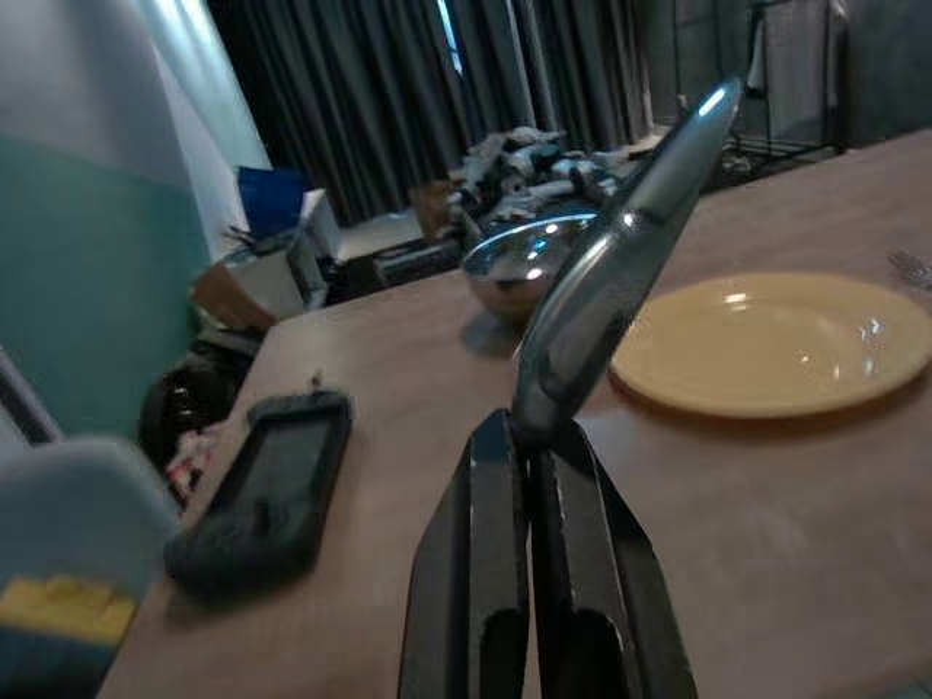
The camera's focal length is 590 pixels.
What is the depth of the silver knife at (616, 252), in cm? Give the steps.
Real size ≈ 1.3 cm
Edges: (583, 233), (657, 276)
Size in pixels = √((657 - 583)² + (276 - 233)²) = 86 px
Depth = focal length · real size / size in pixels = 590 · 1.3 / 86 = 8.9 cm
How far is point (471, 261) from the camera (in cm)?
58.2
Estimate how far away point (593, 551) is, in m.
0.069
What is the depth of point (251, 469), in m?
0.426
